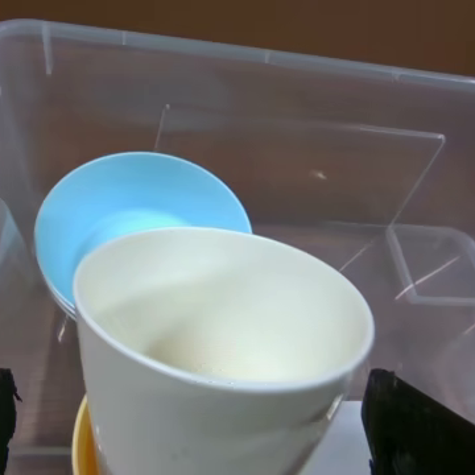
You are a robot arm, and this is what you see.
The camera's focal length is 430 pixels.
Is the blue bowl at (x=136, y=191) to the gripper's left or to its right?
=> Left.
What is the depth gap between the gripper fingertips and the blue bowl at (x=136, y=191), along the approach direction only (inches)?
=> 7.5 in.
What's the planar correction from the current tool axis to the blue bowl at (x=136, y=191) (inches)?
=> 1.4 in to the left, 0.9 in down.
